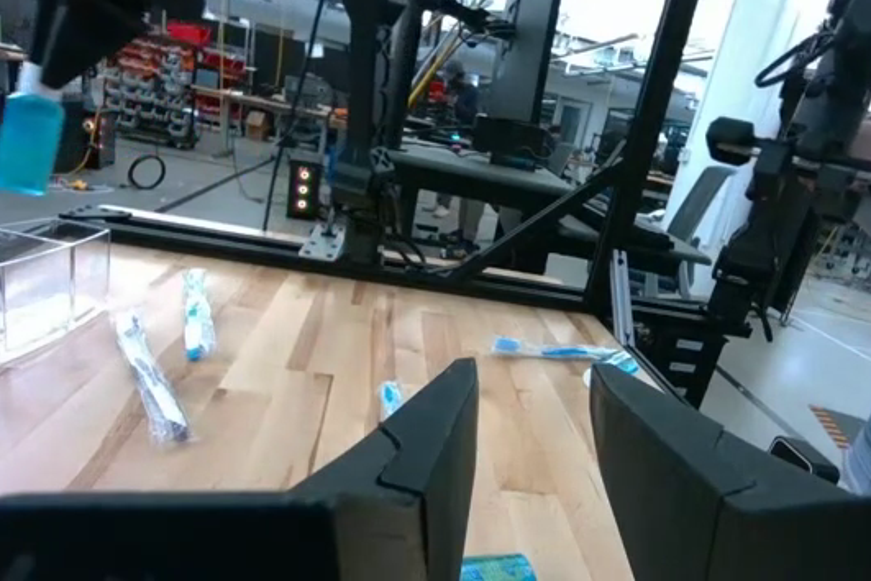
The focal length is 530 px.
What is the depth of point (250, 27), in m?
3.618
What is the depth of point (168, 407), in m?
0.335
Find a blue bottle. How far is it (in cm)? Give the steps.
Location: (27, 135)
Edge pixels: (18, 193), (40, 79)
Size in the image = √((40 - 18)² + (193 - 79)²) = 116 px
Physical size ≈ 8.1 cm
Distance = focal length · physical size / size in the image = 530 · 8.1 / 116 = 37.0 cm
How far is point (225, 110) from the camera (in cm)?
376.9
